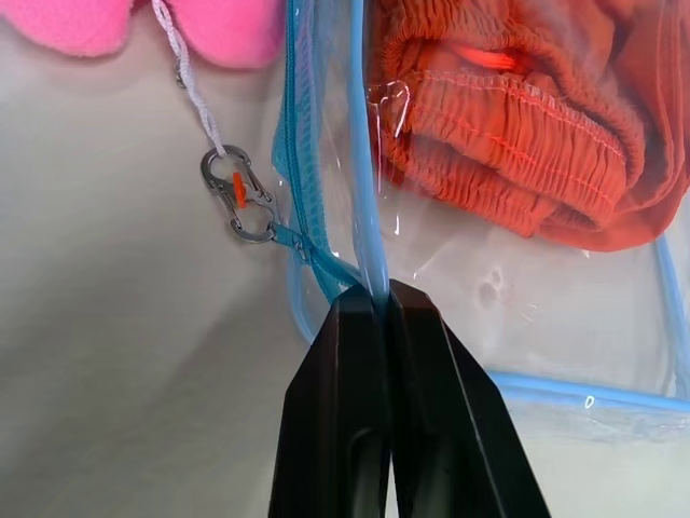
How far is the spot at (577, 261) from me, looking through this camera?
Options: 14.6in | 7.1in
7.1in
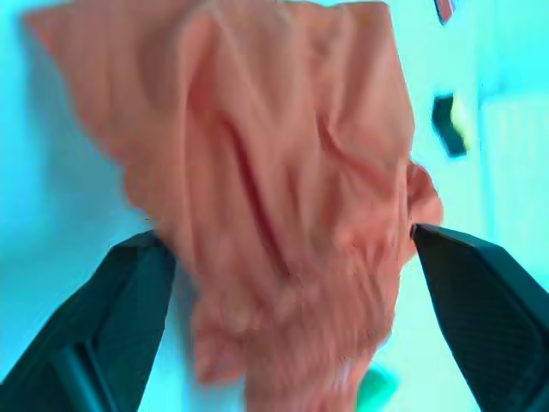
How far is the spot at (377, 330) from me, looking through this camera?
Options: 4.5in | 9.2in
4.5in
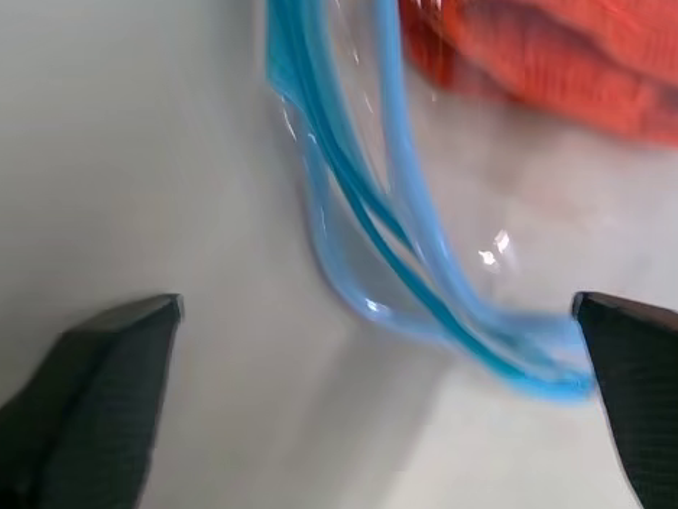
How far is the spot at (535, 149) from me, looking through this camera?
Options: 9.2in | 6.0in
6.0in
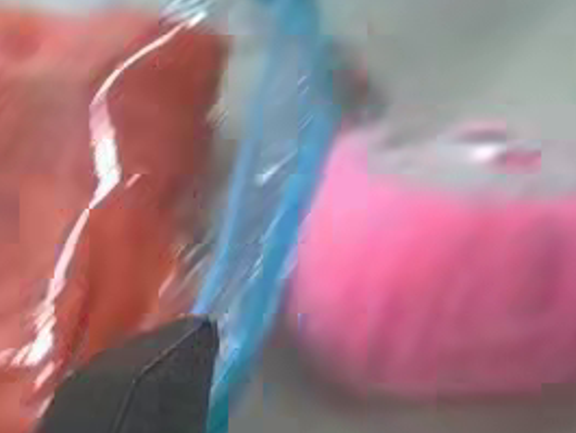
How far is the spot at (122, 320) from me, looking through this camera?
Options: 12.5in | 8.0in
8.0in
